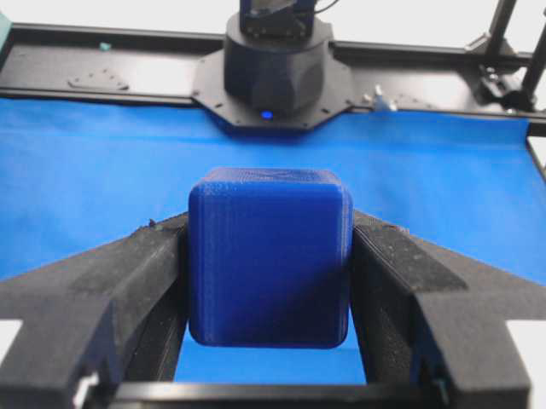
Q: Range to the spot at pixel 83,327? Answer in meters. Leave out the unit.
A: 0.09
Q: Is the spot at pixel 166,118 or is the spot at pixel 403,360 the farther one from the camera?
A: spot at pixel 166,118
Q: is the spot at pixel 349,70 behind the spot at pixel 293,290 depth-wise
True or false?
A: true
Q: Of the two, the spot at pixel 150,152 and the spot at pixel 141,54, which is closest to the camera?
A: spot at pixel 150,152
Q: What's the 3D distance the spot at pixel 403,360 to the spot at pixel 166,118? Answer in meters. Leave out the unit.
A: 0.55
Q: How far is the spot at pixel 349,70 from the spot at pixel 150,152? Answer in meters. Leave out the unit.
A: 0.28
